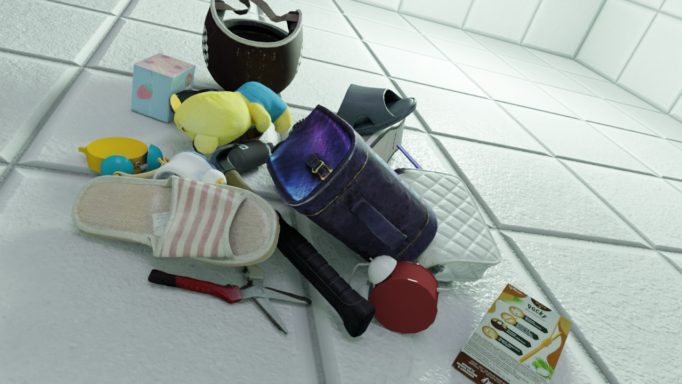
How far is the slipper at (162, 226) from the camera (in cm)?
59.8
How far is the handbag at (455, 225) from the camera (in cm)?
76.7
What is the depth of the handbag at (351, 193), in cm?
67.4
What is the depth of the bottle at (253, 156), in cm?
85.1
